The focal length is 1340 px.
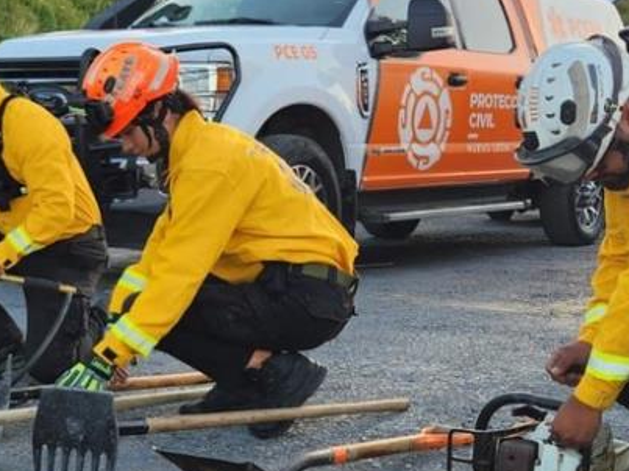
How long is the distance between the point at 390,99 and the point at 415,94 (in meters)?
0.30

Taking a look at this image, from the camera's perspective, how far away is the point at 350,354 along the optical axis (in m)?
6.28

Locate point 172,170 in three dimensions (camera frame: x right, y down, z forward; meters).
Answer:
(-0.47, -0.21, 4.43)

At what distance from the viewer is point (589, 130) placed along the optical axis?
356 centimetres

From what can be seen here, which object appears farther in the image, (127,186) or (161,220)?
(127,186)

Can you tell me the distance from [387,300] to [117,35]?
7.48 feet

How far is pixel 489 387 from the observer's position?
5586 millimetres

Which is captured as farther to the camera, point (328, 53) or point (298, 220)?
point (328, 53)

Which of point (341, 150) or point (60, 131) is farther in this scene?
point (341, 150)

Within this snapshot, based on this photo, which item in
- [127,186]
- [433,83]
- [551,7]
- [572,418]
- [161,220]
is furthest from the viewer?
[551,7]

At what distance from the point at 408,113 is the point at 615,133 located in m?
5.37

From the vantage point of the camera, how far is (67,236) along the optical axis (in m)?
5.43

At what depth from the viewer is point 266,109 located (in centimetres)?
793

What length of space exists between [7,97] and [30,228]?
24.1 inches

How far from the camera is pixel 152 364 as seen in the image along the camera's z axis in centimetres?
619

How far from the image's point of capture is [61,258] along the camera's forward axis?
5.51 metres

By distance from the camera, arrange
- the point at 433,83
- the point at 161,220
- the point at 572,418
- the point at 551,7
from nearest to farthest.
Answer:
the point at 572,418
the point at 161,220
the point at 433,83
the point at 551,7

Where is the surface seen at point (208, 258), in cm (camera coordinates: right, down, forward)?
(-34, 7, 430)

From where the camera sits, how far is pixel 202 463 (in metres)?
3.77

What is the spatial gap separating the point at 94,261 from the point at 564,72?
2627 mm

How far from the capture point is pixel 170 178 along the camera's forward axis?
4.44 meters

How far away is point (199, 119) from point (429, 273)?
5.04 meters

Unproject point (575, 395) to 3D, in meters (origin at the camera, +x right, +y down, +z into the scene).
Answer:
(0.71, 0.44, 3.67)
